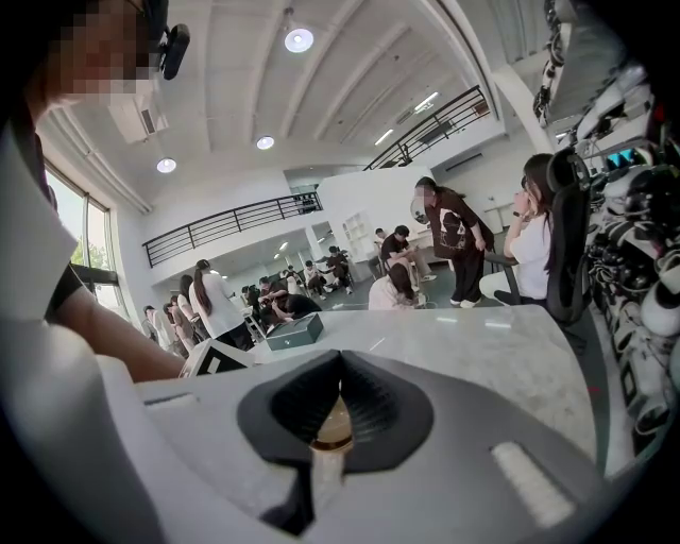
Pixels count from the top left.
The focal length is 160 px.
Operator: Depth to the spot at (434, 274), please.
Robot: The spot at (434, 274) sits about 284.4 cm away.
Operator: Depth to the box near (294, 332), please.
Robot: The box near (294, 332) sits about 65.7 cm away.
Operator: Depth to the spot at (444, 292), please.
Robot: The spot at (444, 292) sits about 207.3 cm away.
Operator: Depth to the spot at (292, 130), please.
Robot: The spot at (292, 130) sits about 504.9 cm away.
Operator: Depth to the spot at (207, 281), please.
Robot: The spot at (207, 281) sits about 146.8 cm away.
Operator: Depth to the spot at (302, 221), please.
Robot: The spot at (302, 221) sits about 547.7 cm away.
